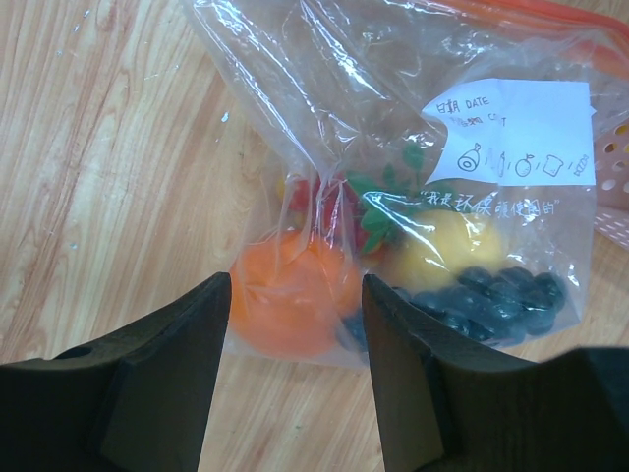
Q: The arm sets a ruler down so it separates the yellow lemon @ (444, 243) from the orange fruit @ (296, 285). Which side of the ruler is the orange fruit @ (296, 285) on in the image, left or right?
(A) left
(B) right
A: (A)
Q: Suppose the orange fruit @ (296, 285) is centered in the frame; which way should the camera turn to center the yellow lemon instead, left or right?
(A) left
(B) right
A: (B)
